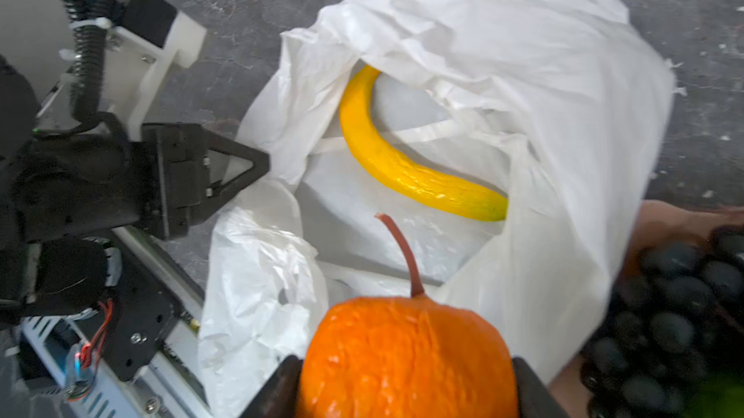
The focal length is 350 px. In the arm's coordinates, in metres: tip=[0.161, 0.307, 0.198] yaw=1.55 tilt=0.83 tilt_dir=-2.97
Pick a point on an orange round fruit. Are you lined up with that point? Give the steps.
Orange round fruit: at (406, 408)
Going straight down, the gripper lands at: (404, 371)
Offset right in the picture: about 0.006 m
Offset up in the picture: about -0.002 m
Picture right, in the arm's axes = (cos(yaw), sin(yaw)) = (cos(1.55), sin(1.55)) = (0.021, 1.000)
Picture up, in the arm's axes = (-sin(yaw), cos(yaw)) = (-1.000, 0.021)
Move = offset right * picture right + offset up * picture up = 0.006 * (0.021, 1.000) + (-0.002) * (-1.000, 0.021) = (0.002, 0.006) m
New position = tip + move = (0.161, 0.307) + (0.002, 0.006) = (0.163, 0.313) m
Length of the move = sqrt(0.002^2 + 0.006^2) = 0.006 m
Lined up (within 0.02 m)? 0.006 < 0.02, so yes
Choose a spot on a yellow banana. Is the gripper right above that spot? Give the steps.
Yellow banana: at (434, 188)
Going straight down, the gripper lands at: (404, 371)
Offset right in the picture: about -0.010 m, ignoring height (the point only appears right of the landing spot because of the viewpoint)
Offset up in the picture: about 0.096 m
Picture right, in the arm's axes = (cos(yaw), sin(yaw)) = (cos(1.55), sin(1.55)) = (0.021, 1.000)
Picture up, in the arm's axes = (-sin(yaw), cos(yaw)) = (-1.000, 0.021)
Move = offset right * picture right + offset up * picture up = -0.010 * (0.021, 1.000) + 0.096 * (-1.000, 0.021) = (-0.096, -0.008) m
New position = tip + move = (0.161, 0.307) + (-0.096, -0.008) = (0.065, 0.299) m
Length of the move = sqrt((-0.096)^2 + (-0.008)^2) = 0.096 m
Lined up (within 0.02 m)? 0.096 >= 0.02, so no
